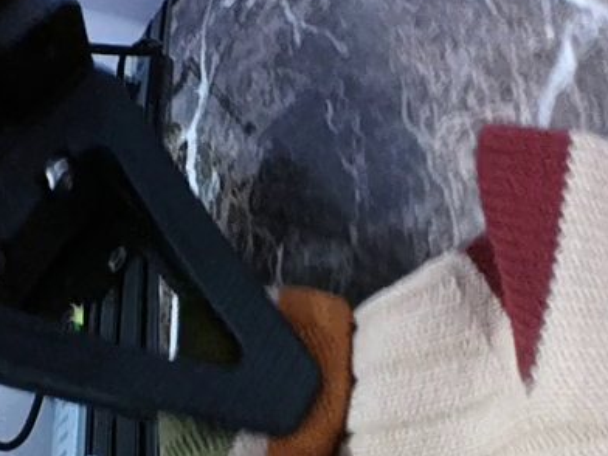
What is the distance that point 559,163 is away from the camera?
73 mm

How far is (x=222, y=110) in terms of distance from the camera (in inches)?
9.53

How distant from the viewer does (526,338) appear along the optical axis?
0.074m

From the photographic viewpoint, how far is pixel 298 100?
0.188 metres

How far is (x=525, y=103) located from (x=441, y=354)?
59 millimetres

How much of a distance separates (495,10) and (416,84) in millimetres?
30

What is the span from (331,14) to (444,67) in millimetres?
75

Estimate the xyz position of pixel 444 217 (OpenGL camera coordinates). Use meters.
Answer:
(0.031, 0.003, -0.117)

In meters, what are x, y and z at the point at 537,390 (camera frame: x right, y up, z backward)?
(0.036, -0.023, -0.072)

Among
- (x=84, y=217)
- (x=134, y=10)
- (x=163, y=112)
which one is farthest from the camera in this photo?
(x=134, y=10)

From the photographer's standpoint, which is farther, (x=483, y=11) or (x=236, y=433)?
(x=483, y=11)

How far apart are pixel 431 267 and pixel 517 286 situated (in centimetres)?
2.5

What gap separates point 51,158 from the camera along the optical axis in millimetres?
92

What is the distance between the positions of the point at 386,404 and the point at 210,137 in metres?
0.176

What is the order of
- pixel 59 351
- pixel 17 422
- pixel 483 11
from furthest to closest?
1. pixel 17 422
2. pixel 483 11
3. pixel 59 351

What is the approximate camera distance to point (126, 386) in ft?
0.270

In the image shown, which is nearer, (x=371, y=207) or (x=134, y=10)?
(x=371, y=207)

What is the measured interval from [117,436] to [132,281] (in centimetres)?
7.8

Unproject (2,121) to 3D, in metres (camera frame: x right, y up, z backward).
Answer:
(-0.058, 0.022, -0.091)

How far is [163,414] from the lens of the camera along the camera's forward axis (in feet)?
0.280

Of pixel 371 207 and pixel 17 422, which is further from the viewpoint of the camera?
pixel 17 422

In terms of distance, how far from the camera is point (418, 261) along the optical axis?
0.388 feet

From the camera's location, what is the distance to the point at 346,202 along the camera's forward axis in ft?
0.480
